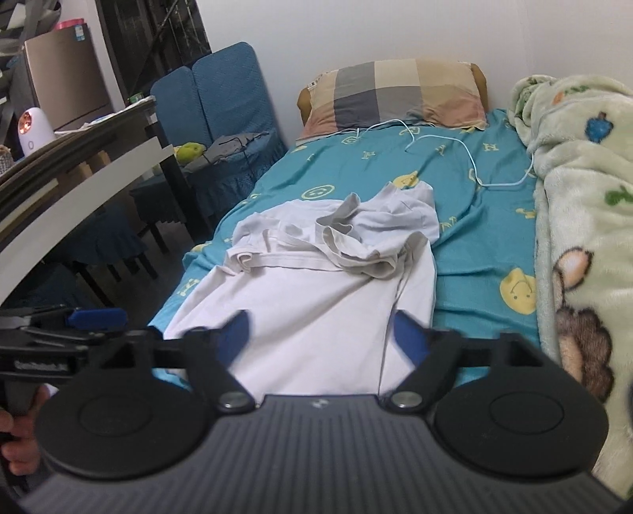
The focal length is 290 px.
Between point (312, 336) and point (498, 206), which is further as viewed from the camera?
point (498, 206)

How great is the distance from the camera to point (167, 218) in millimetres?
1333

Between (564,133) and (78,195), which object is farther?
(78,195)

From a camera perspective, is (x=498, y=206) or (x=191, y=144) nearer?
(x=498, y=206)

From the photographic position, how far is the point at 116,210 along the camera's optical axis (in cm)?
114.7

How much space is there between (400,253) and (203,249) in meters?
0.398

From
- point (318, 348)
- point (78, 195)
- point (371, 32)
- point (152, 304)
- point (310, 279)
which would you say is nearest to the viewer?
point (318, 348)

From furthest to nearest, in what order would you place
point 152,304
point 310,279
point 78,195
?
point 152,304
point 78,195
point 310,279

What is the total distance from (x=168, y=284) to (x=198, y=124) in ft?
2.816

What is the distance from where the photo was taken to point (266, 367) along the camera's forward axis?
0.977 ft

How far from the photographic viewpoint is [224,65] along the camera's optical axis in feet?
4.137

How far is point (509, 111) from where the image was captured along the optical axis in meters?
0.715

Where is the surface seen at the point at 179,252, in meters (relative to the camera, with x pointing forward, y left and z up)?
(1.495, 0.790, -0.037)

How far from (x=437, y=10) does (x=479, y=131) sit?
68.6 centimetres

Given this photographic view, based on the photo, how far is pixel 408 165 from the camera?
2.225 feet

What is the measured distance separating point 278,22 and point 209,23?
419mm

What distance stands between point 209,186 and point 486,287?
3.818ft

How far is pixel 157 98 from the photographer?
1370 millimetres

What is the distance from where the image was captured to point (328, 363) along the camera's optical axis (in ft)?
0.878

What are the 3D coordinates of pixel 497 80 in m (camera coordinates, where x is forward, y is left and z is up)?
(1.020, -0.803, 0.763)

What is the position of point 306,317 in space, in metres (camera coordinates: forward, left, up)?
(0.323, 0.018, -0.080)

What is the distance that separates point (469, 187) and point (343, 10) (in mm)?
1082

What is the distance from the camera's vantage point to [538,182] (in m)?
0.391
